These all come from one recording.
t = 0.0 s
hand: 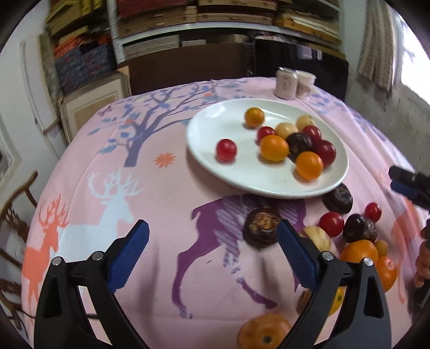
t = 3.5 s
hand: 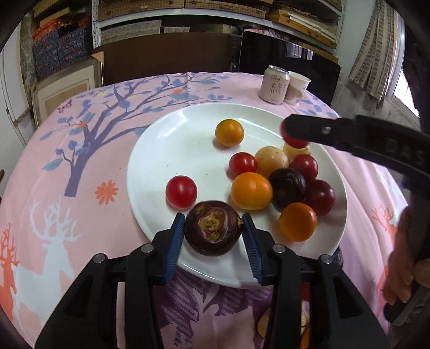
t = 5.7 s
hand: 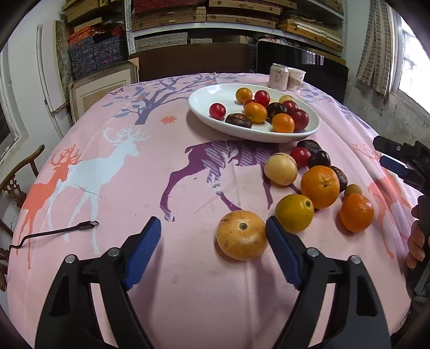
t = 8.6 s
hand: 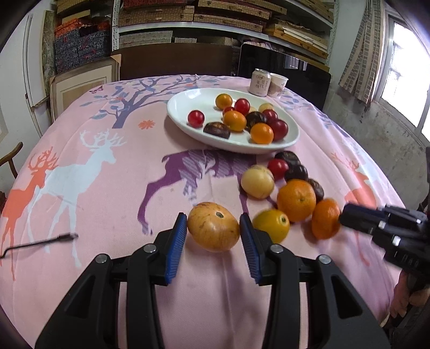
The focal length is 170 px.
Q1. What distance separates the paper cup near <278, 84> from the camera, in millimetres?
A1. 476 mm

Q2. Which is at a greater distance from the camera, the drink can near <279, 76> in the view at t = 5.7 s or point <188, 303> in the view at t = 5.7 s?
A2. The drink can near <279, 76> in the view at t = 5.7 s

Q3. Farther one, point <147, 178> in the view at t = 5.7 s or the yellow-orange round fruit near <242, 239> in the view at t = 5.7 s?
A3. Point <147, 178> in the view at t = 5.7 s

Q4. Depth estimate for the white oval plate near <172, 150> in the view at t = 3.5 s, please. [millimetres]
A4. 201 mm

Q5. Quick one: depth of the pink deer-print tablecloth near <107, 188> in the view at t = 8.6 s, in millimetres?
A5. 176 mm

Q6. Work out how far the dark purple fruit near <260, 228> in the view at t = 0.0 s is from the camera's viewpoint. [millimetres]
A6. 143 mm

